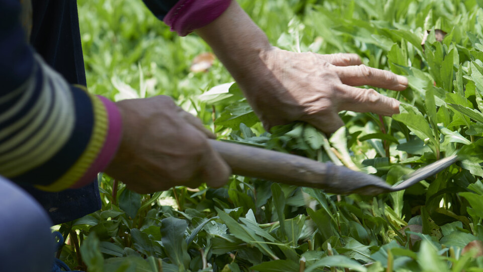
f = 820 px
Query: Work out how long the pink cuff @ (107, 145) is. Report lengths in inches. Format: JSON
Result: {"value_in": 3.5}
